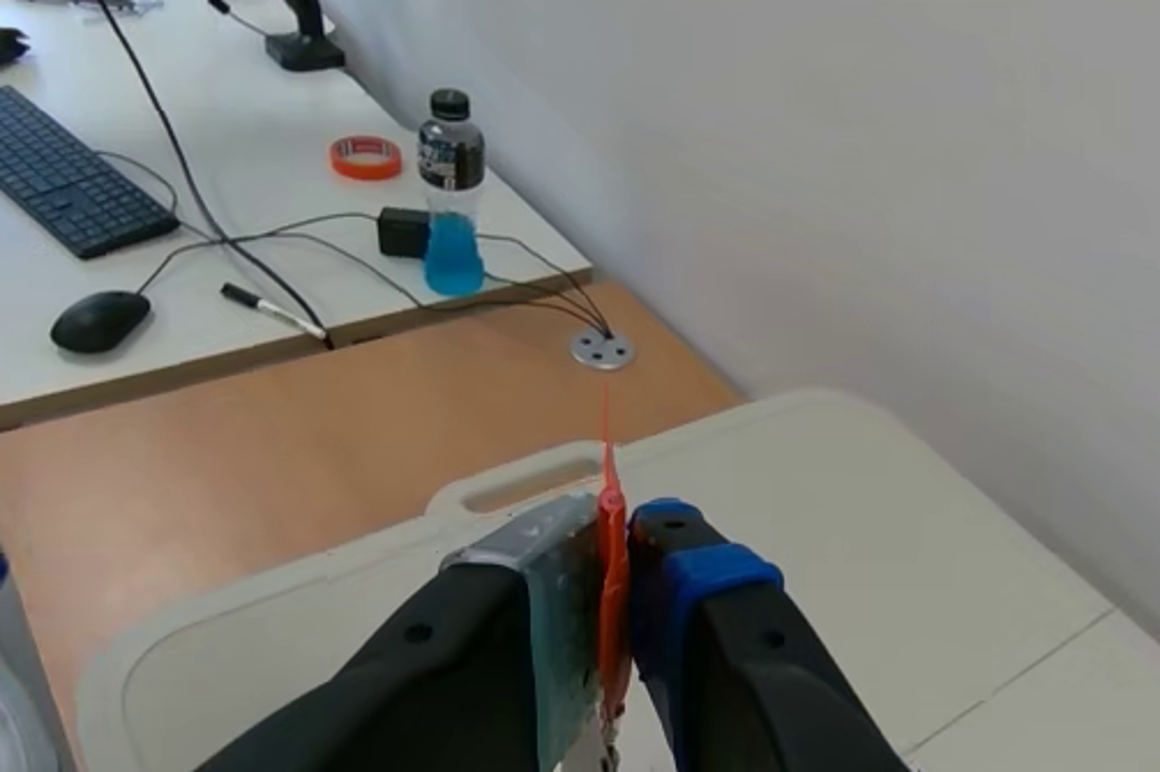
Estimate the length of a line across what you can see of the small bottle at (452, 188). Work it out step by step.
Real span ≈ 23.6 cm
Endpoints: (452, 91), (452, 296)
Span in pixels = 296 - 91 = 205 px
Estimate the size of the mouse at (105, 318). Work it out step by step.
Real span ≈ 9.9 cm
Endpoints: (55, 344), (146, 299)
Span in pixels = √((146 - 55)² + (344 - 299)²) = 102 px
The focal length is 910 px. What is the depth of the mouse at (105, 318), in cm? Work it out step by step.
Depth = focal length × real span / span in pixels = 910 × 9.9 / 102 = 88.3 cm
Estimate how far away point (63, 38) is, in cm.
137.3
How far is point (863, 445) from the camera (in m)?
0.666
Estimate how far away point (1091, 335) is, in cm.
68.5
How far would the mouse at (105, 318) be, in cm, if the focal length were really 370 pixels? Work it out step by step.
Depth = focal length × real span / span in pixels = 370 × 9.9 / 102 = 35.9 cm
